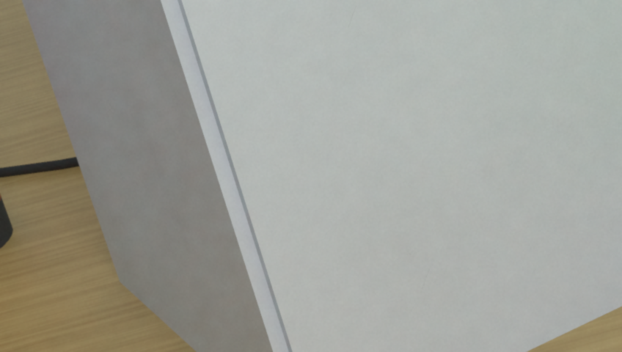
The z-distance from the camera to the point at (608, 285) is 49.8cm.
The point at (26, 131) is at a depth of 84.2cm.
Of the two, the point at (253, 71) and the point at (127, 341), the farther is the point at (127, 341).
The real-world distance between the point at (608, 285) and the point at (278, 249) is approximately 10.3cm.
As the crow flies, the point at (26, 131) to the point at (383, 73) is 41.6cm.
